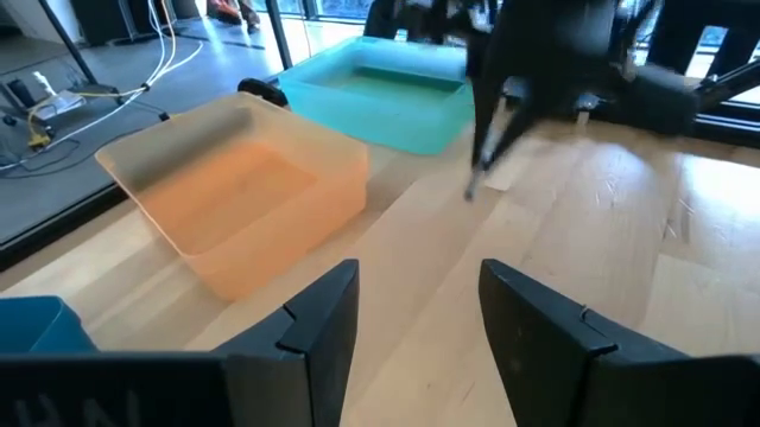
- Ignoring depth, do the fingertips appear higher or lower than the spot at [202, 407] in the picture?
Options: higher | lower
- higher
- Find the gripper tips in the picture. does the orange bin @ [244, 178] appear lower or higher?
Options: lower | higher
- higher
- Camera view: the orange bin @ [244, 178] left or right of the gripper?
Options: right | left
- left
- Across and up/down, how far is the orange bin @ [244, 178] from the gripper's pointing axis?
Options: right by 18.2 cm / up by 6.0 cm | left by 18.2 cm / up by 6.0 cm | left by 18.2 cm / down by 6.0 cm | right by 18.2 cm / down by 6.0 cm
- left by 18.2 cm / down by 6.0 cm
